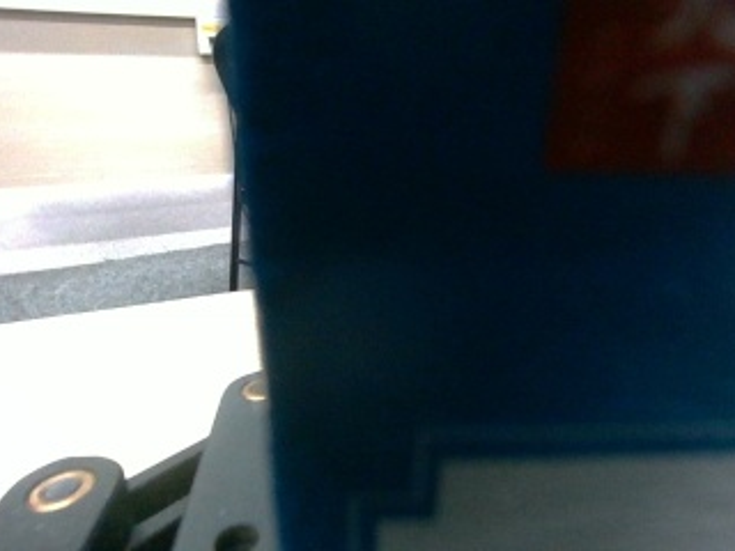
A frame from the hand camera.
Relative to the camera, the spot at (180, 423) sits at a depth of 33.5 cm.
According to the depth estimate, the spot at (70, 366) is 36.6 cm from the camera.
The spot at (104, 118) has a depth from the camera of 130.3 cm.
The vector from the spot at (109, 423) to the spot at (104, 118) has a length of 120.9 cm.
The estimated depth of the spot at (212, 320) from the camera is 41.7 cm.
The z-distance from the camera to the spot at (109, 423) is 33.0 cm.
